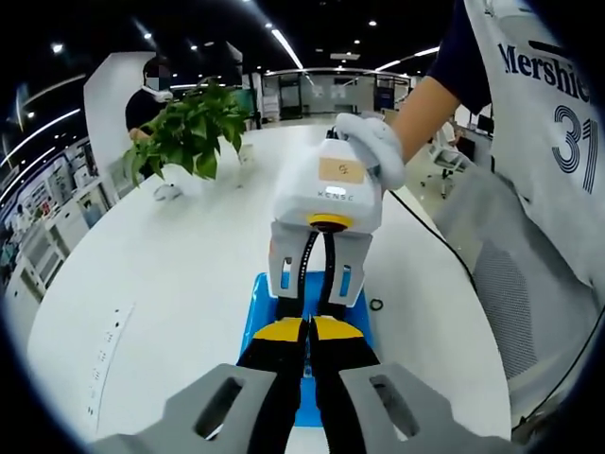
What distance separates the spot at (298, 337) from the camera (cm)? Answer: 9.1
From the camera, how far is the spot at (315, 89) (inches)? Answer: 200.3
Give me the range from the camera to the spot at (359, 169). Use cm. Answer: 11.4
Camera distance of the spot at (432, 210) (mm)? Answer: 1729
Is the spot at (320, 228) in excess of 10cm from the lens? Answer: Yes.
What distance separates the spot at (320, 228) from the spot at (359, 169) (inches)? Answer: 1.7
